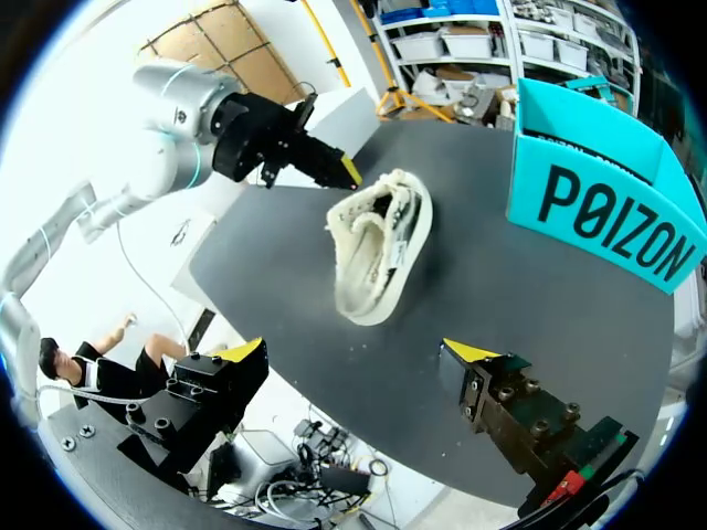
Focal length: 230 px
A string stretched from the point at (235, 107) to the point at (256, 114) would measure 3.0 cm.
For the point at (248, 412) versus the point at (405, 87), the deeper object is the point at (405, 87).
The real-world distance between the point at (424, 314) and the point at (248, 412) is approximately 127.8 cm.
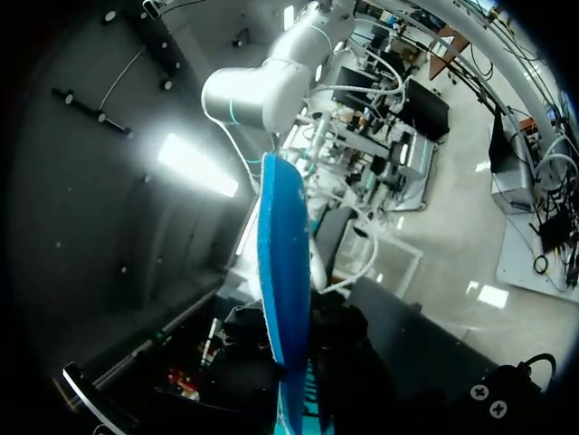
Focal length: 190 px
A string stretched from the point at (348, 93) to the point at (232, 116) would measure 186.3 cm.
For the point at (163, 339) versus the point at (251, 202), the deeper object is the point at (251, 202).
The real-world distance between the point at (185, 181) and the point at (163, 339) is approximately 329.5 cm.
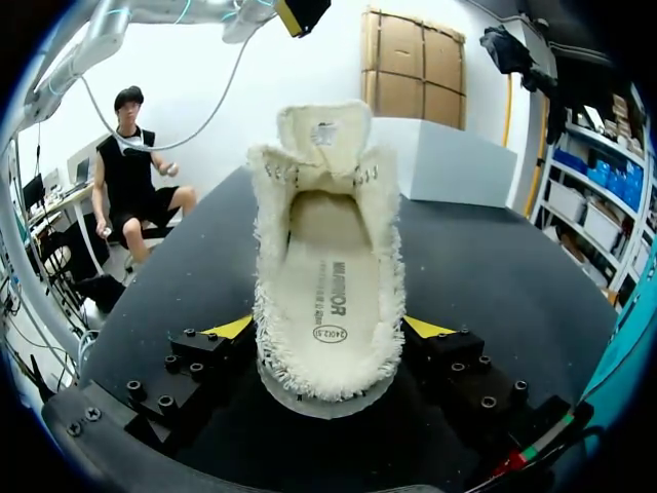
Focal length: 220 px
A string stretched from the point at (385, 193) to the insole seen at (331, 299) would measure 7.0 cm.
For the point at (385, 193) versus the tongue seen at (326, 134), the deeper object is the tongue seen at (326, 134).
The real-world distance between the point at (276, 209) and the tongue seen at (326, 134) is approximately 7.9 cm.
